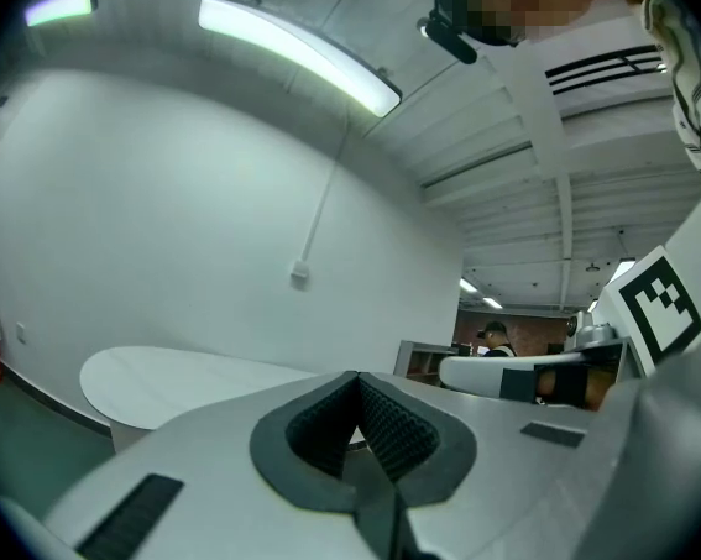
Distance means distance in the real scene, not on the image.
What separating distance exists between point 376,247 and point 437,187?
0.94 m

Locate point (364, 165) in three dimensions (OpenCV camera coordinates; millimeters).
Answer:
(101, -887, 1300)

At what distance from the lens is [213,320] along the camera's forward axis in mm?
793

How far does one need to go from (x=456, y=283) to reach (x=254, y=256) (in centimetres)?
209.4

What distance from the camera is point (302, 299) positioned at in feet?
3.45

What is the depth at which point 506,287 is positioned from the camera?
364.5 cm

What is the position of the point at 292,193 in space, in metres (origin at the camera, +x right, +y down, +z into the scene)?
(-0.343, -0.510, 1.016)

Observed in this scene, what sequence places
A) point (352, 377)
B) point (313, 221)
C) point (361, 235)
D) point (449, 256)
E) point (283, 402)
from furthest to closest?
point (449, 256), point (361, 235), point (313, 221), point (352, 377), point (283, 402)

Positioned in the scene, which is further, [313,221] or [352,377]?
[313,221]

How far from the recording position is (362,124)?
1199mm

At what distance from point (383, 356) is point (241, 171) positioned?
5.115 feet

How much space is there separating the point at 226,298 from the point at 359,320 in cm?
82.1

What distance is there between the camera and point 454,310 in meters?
1.99

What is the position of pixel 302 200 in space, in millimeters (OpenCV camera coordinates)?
(-289, -474, 1050)

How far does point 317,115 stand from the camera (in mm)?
1084

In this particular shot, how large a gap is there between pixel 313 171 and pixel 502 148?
4.575 ft

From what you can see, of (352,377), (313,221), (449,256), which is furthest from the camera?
(449,256)

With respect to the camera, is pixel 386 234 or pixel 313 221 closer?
pixel 313 221

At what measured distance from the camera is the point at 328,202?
1140mm

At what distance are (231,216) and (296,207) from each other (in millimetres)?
361

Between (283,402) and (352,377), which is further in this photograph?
(352,377)

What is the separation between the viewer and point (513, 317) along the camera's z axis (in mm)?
4344

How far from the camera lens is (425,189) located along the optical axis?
1.70 metres
